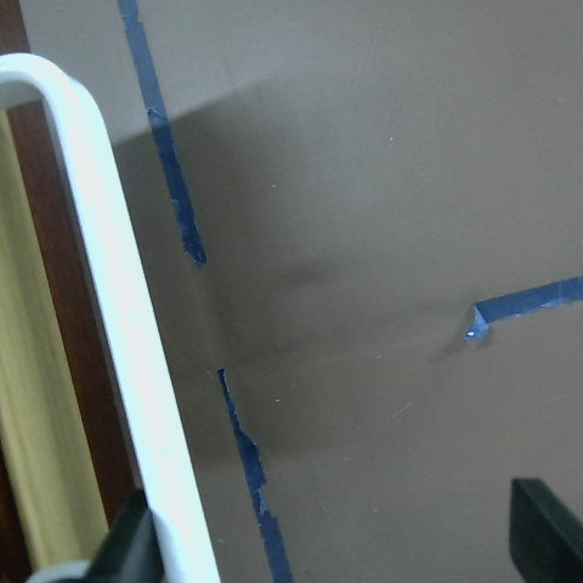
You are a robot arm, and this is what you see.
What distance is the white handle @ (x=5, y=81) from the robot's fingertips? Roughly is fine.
about 0.15 meters
